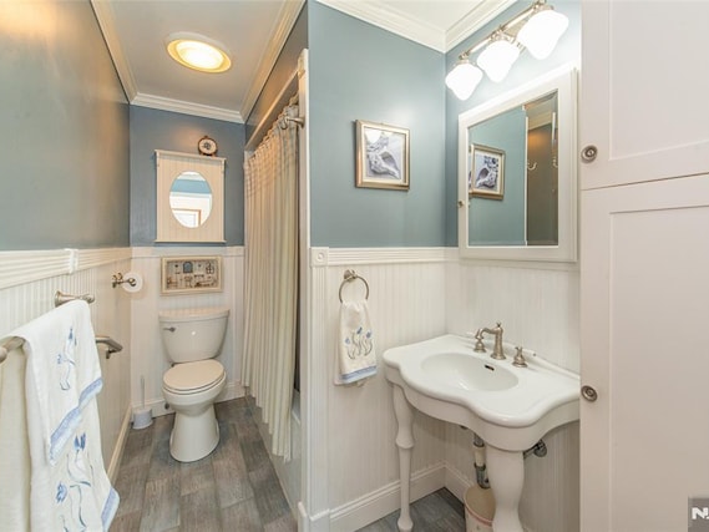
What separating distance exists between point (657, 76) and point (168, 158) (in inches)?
110

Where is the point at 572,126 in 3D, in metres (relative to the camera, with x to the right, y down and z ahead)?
(0.81, -0.52, 1.09)

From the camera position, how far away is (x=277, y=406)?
5.12ft

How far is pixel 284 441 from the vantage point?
1.51m

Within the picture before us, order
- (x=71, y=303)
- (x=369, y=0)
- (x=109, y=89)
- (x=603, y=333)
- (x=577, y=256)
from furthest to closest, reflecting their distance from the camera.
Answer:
1. (x=109, y=89)
2. (x=369, y=0)
3. (x=577, y=256)
4. (x=71, y=303)
5. (x=603, y=333)

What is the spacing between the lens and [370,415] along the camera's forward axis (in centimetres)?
149

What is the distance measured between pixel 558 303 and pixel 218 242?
8.09 ft

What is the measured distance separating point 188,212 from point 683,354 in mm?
2867

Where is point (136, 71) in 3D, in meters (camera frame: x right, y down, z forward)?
(-1.42, -1.28, 2.07)

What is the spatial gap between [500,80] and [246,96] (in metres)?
1.88

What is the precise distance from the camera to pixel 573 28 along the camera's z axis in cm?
108

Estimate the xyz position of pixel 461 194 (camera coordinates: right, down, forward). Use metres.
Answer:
(0.56, -0.37, 1.55)

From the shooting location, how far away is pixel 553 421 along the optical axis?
3.16 ft

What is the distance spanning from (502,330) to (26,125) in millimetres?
1747

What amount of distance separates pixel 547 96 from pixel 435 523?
197 centimetres

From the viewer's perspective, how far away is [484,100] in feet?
4.70

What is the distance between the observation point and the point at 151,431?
229 centimetres

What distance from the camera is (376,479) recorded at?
1.51m

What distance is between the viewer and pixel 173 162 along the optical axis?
96.7 inches

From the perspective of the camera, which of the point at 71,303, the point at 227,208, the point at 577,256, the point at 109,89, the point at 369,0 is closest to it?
the point at 71,303

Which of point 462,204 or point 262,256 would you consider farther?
point 262,256

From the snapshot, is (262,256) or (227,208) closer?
(262,256)

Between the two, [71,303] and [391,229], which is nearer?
[71,303]
